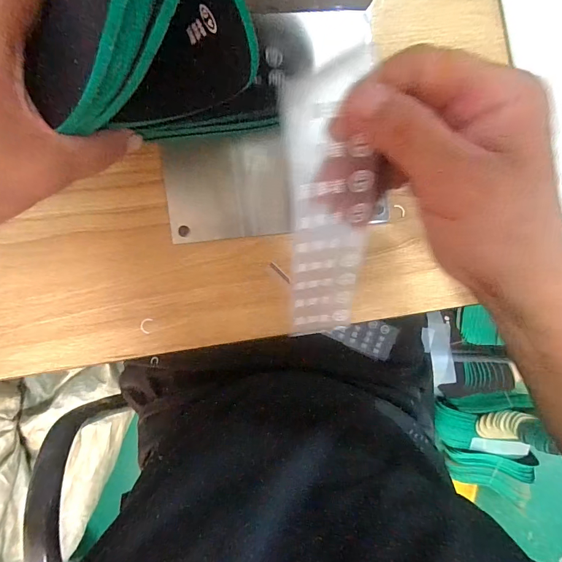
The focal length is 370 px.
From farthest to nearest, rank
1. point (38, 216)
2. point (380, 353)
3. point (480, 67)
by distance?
point (380, 353) → point (38, 216) → point (480, 67)

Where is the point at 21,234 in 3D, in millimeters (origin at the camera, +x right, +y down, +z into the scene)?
(-160, -28, 224)

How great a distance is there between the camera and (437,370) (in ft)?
3.457

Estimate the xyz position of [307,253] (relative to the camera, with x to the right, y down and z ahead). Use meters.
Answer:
(0.014, -0.015, 0.195)

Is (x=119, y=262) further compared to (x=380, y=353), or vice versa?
(x=380, y=353)

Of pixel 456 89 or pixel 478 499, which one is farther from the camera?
pixel 478 499

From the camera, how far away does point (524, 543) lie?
41.02 inches

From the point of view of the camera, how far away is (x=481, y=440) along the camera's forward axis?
38.28 inches

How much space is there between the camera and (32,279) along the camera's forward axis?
22.6cm

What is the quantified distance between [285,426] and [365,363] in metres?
0.156

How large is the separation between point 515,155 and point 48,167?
0.200 m

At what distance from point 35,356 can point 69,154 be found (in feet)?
0.424

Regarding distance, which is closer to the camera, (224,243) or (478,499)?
(224,243)

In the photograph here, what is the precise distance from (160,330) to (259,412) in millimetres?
143

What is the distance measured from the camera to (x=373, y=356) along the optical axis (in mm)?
438

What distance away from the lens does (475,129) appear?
0.142 m

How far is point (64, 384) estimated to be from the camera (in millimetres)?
733

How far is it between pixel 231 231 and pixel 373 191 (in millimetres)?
99

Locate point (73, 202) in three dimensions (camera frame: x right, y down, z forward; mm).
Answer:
(-129, -49, 227)

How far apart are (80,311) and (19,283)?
1.53 inches

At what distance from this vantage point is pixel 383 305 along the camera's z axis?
0.254 m

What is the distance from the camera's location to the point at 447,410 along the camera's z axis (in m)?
1.022

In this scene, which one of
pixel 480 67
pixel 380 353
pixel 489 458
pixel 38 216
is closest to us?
pixel 480 67
